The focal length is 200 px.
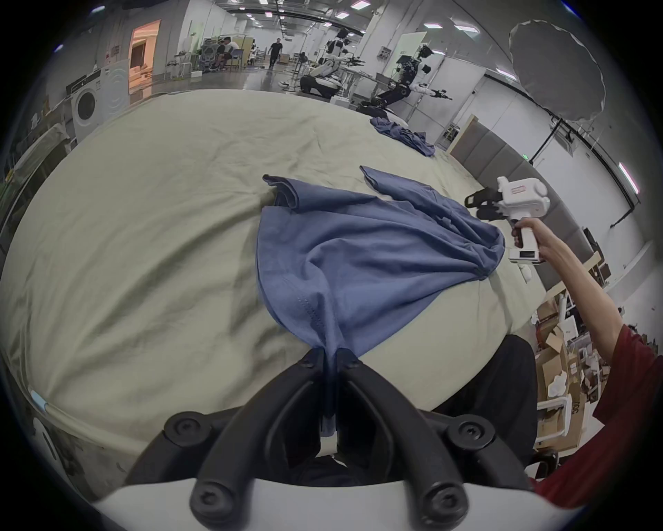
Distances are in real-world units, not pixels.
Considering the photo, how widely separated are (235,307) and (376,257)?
16.3cm

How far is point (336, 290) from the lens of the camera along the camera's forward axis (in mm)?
194

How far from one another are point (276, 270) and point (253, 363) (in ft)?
0.276

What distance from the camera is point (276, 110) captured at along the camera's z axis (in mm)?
469

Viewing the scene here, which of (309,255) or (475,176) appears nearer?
(309,255)

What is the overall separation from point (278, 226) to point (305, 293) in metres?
0.088

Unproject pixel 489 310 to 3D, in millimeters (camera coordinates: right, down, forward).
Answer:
(299, 83, 288)

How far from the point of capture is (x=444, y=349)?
20.9 cm

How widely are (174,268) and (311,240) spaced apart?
14.8 centimetres

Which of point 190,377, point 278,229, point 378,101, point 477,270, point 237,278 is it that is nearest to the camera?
point 190,377

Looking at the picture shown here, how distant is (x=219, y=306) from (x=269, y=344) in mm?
55

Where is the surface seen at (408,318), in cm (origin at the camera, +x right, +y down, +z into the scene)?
(9.1, 6.1, 21.5)

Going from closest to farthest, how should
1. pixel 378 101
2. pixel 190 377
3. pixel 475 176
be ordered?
pixel 190 377 → pixel 475 176 → pixel 378 101

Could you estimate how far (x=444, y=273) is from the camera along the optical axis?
0.272 m

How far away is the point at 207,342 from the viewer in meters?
0.133

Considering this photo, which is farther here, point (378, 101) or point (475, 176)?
point (378, 101)

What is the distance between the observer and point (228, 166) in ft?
0.830

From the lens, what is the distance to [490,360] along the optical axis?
0.227 m

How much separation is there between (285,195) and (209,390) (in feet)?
0.741

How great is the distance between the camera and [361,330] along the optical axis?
0.186 m

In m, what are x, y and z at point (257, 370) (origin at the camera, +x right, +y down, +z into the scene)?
(-0.060, 0.083, 0.136)

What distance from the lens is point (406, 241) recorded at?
0.872 ft

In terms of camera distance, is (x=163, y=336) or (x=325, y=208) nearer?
(x=163, y=336)
